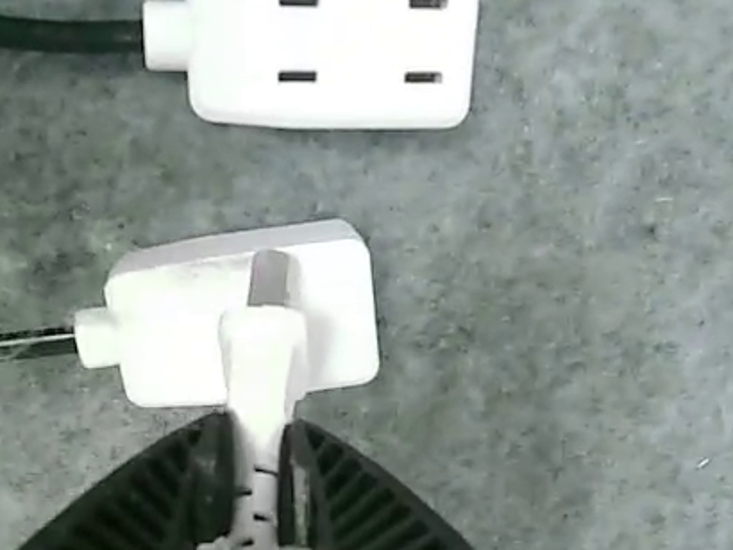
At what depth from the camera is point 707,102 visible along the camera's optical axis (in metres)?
0.177

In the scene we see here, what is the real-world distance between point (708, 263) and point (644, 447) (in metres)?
0.048

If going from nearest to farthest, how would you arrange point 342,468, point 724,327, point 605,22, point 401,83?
1. point 342,468
2. point 401,83
3. point 605,22
4. point 724,327

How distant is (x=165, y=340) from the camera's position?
147 mm

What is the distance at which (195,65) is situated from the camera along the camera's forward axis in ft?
0.450

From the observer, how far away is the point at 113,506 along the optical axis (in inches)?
4.03

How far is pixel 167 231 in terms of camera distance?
0.159 m

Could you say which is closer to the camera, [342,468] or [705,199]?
[342,468]

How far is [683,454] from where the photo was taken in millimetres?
207

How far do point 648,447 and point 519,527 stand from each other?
0.037 meters

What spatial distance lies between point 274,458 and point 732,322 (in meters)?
0.123

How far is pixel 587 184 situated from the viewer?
177 mm

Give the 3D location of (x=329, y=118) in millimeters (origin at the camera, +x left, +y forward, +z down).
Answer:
(6, 142, -27)

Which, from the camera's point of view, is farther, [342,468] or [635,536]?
[635,536]

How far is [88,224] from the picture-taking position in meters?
0.154

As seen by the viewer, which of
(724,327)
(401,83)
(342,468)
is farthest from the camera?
(724,327)

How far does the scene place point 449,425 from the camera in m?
0.188

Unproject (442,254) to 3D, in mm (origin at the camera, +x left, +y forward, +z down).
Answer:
(-16, 174, -4)

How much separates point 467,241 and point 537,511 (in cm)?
7.4

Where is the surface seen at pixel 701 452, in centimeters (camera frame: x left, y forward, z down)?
(-8.4, 20.8, 4.5)

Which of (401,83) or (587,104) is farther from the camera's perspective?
(587,104)

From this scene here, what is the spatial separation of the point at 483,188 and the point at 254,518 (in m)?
0.085

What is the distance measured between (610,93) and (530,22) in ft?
0.077
